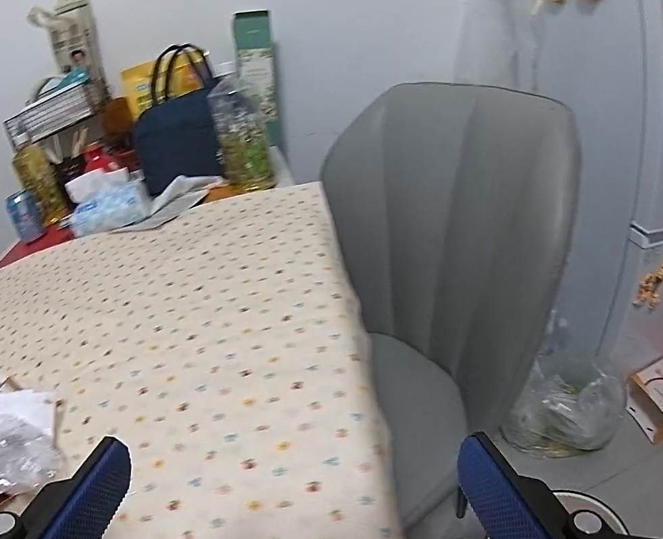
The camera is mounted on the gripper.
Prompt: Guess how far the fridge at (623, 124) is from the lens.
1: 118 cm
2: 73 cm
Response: 2

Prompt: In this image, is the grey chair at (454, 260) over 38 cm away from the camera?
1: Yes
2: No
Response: 1

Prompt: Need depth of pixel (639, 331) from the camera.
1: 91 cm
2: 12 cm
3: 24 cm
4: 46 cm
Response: 1

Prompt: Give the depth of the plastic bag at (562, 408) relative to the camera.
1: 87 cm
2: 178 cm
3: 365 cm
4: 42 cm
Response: 1

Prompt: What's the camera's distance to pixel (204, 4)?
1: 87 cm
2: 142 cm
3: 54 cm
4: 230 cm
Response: 1

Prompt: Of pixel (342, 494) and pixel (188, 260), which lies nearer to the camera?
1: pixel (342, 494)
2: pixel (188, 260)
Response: 1

